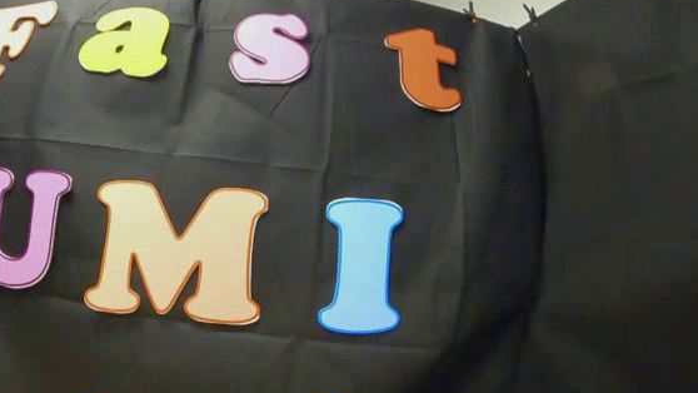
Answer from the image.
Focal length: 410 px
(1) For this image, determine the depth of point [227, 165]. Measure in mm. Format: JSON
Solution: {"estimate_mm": 761}
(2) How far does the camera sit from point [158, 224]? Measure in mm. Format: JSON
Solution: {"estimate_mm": 691}
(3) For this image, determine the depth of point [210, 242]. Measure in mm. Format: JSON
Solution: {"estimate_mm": 699}
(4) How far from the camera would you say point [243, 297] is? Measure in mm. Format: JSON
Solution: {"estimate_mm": 679}
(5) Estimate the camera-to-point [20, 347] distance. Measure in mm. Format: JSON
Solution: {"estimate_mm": 563}
